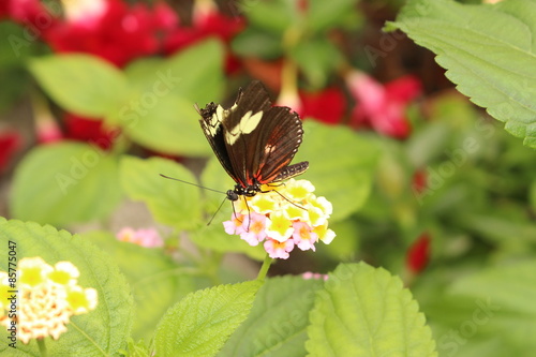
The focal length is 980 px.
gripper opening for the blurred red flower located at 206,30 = 0.042 m
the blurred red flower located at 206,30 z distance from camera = 0.524 m
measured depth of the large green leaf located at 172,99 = 0.467 m
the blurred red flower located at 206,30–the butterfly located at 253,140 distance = 0.234 m
